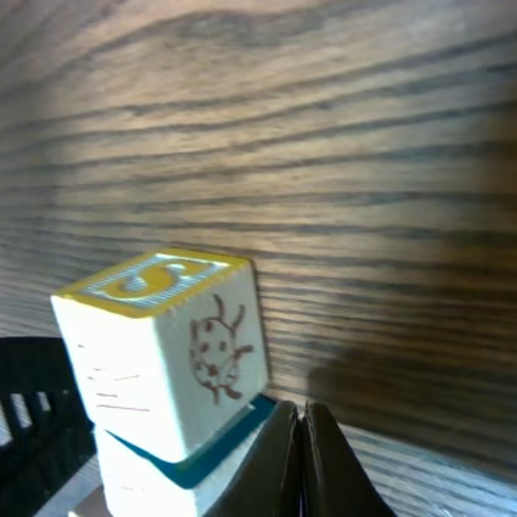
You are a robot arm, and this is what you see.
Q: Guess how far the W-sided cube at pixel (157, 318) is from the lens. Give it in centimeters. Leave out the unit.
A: 7.9
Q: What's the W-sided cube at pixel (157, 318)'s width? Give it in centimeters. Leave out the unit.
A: 3.9
